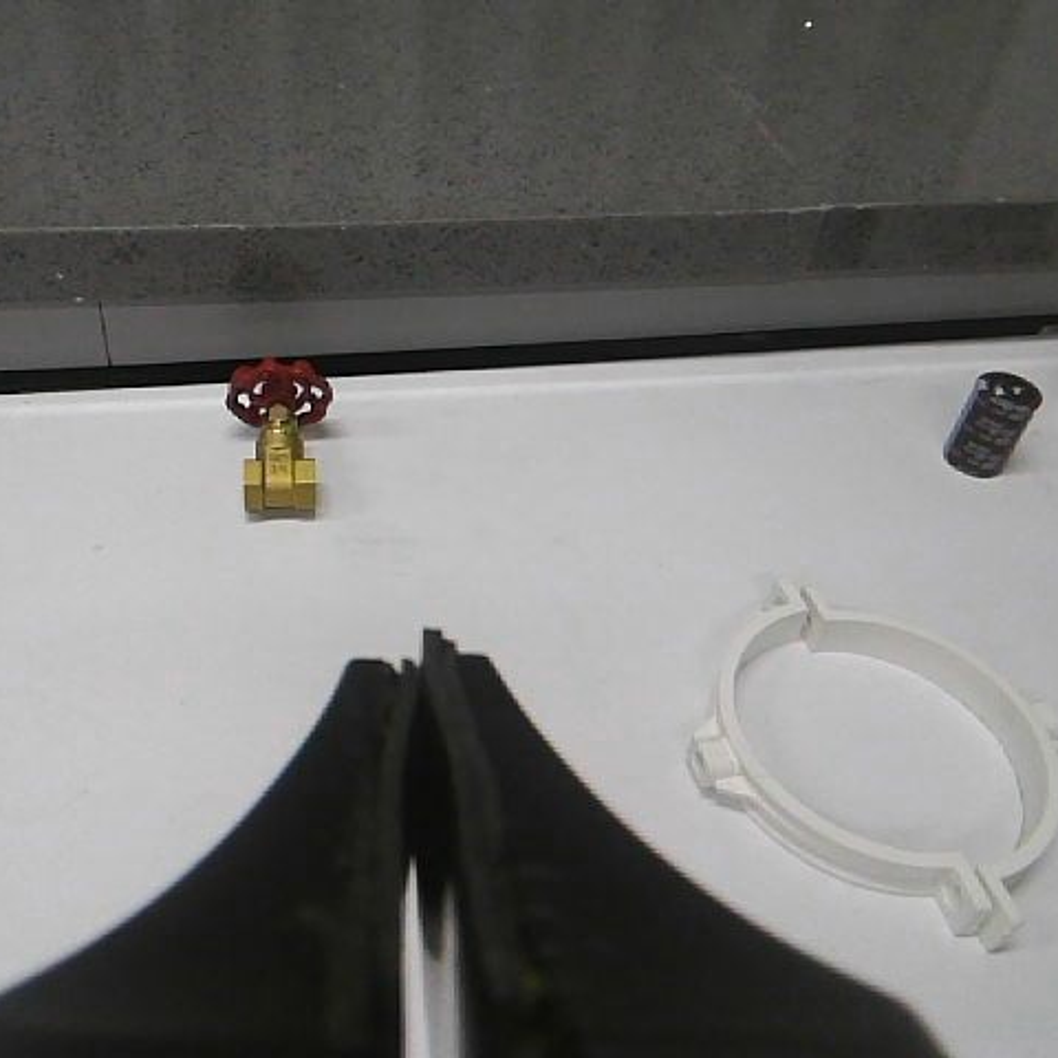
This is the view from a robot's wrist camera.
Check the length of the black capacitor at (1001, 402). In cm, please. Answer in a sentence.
The real-world length of the black capacitor at (1001, 402) comes to approximately 5.2 cm.
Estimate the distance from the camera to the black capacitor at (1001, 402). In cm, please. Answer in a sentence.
Seen from the camera, the black capacitor at (1001, 402) lies at a depth of 51.6 cm.
